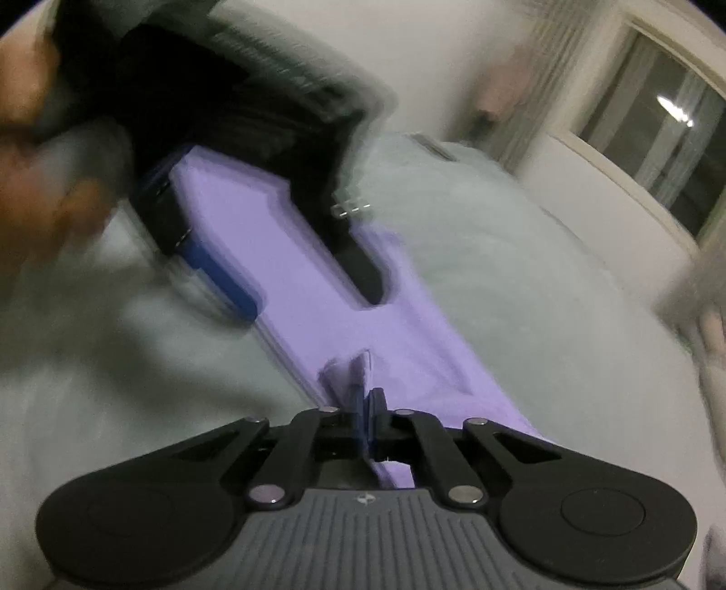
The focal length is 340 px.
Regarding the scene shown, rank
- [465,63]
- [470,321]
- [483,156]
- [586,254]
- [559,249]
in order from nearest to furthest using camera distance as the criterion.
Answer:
1. [470,321]
2. [559,249]
3. [586,254]
4. [483,156]
5. [465,63]

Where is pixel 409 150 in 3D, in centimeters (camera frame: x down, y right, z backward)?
(-44.8, 12.0, -83.4)

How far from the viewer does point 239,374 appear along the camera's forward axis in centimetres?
17.4

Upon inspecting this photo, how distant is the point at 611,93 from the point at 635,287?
151.5cm

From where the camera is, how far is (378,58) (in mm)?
1391

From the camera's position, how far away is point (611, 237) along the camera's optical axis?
189.5 centimetres

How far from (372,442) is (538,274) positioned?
20.96 inches

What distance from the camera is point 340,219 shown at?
0.304 ft

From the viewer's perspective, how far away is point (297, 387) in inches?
7.24

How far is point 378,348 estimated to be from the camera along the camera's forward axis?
0.744ft

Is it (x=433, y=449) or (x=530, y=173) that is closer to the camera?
(x=433, y=449)

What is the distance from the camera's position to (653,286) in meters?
1.752

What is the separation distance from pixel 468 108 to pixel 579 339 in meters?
2.506

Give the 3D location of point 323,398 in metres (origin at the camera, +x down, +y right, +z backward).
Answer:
(0.045, -0.023, -0.176)

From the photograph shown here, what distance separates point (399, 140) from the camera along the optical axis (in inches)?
35.51

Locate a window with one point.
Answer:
[658, 136]

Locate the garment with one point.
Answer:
[295,254]

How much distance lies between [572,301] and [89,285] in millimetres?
657

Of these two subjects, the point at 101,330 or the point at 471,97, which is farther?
the point at 471,97
